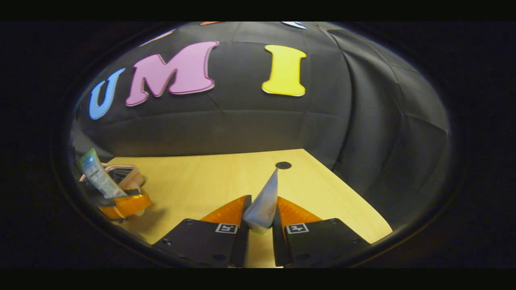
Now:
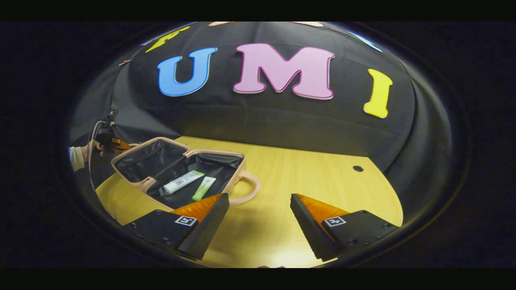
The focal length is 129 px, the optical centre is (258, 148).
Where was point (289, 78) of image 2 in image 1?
[165, 80]
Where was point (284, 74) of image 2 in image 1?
[162, 77]
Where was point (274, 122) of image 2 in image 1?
[168, 128]
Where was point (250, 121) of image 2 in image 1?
[149, 133]
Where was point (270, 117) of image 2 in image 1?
[163, 124]
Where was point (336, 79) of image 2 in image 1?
[223, 66]
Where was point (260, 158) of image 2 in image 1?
[163, 169]
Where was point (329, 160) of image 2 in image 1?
[242, 158]
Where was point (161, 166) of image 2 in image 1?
out of view
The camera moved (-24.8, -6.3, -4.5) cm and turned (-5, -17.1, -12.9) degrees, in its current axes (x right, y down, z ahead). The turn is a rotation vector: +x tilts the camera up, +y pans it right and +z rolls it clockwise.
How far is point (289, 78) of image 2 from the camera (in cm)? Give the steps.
Same point in image 1: (165, 80)
Lens distortion: too large to triangulate
Estimated depth ~ 38.6 cm
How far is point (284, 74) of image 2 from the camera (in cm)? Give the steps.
Same point in image 1: (162, 77)
Lens distortion: too large to triangulate
Estimated depth ~ 38.0 cm
